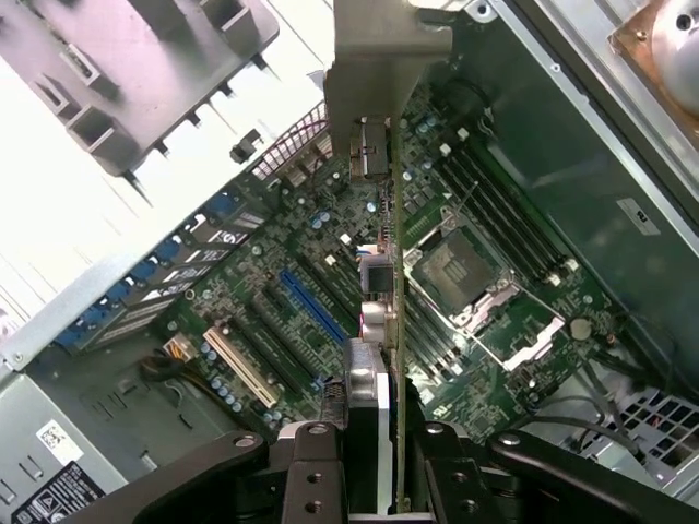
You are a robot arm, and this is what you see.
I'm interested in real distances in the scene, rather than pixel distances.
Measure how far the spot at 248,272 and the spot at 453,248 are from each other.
18.2 cm
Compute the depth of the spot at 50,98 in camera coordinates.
35.9 cm
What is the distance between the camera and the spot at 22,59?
37.7 cm
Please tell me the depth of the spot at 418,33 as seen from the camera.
8.8 cm
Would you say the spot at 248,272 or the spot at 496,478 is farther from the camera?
The spot at 248,272
